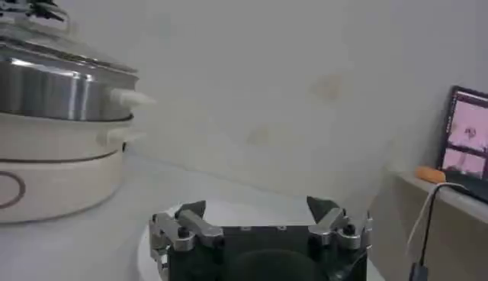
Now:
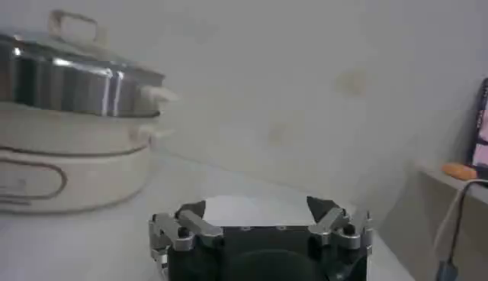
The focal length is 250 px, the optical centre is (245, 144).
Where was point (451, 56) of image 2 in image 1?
[422, 64]
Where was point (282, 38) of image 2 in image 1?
[261, 42]
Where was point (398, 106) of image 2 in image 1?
[374, 111]
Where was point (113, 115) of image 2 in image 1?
[81, 119]
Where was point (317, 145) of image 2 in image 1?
[296, 149]
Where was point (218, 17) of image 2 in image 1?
[197, 19]
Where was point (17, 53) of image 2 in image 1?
out of view
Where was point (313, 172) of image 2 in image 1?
[292, 176]
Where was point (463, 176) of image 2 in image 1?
[434, 179]
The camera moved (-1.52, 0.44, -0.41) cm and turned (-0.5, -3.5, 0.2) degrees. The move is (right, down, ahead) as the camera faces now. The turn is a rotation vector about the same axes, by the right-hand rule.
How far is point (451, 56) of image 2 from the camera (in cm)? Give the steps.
In image 1: (422, 64)
Lens distortion: small
Corrected for the turn = (422, 64) rotated by (0.5, 3.5, -0.2) degrees = (446, 57)
Disparity in x = 446 − 451 = -5 px, too small to triangulate
Estimated depth ≈ 60.7 cm
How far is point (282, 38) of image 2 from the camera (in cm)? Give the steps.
In image 1: (261, 42)
Lens distortion: small
Corrected for the turn = (261, 42) rotated by (0.5, 3.5, -0.2) degrees = (276, 39)
Disparity in x = 276 − 282 = -6 px, too small to triangulate
Estimated depth ≈ 63.2 cm
